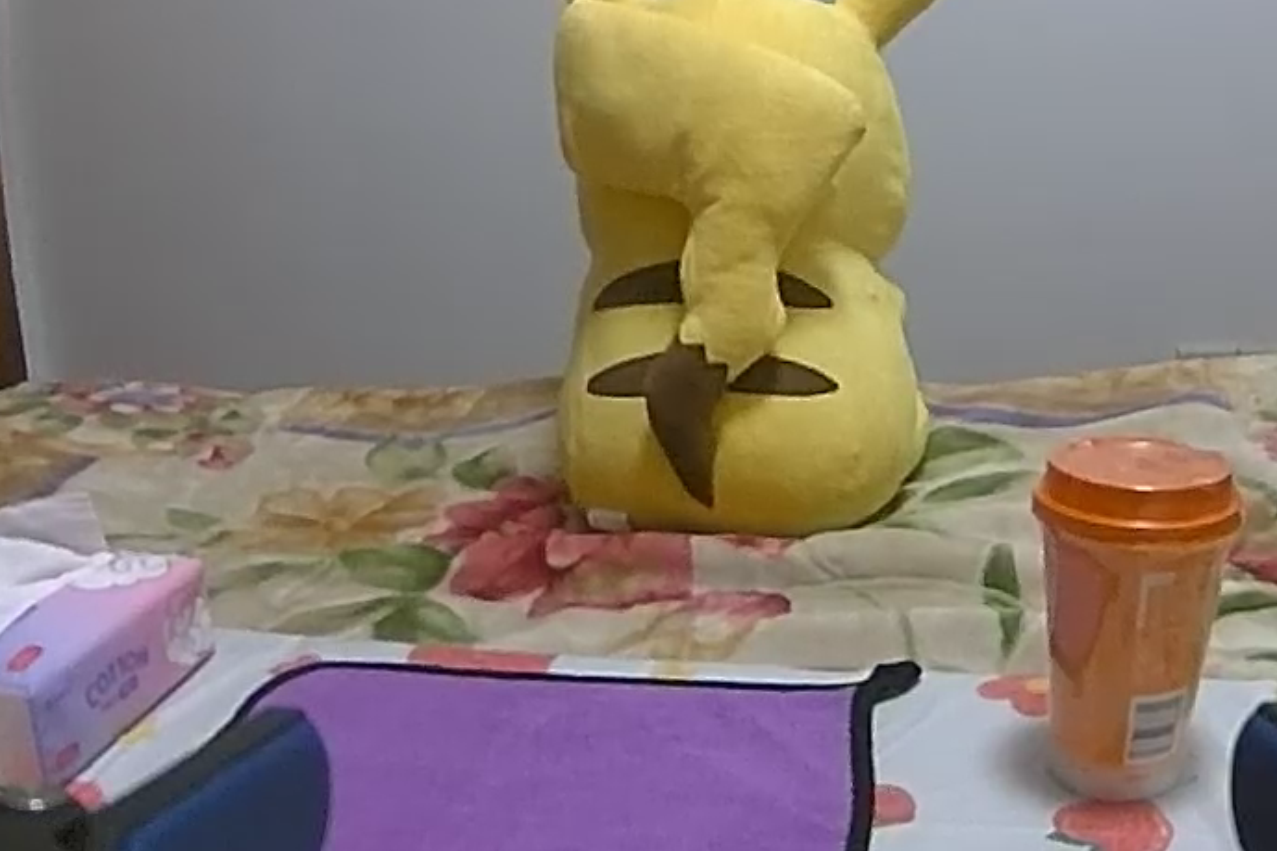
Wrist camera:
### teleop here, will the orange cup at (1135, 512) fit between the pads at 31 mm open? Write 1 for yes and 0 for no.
0

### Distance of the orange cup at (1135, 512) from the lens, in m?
The depth is 0.505 m.

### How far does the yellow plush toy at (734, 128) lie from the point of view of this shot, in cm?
Its depth is about 81.8 cm.

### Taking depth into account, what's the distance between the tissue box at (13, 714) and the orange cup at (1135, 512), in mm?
Just about 478 mm.

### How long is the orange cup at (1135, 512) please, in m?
Estimated 0.149 m.

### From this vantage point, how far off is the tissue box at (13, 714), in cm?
I'd say 51.8 cm.

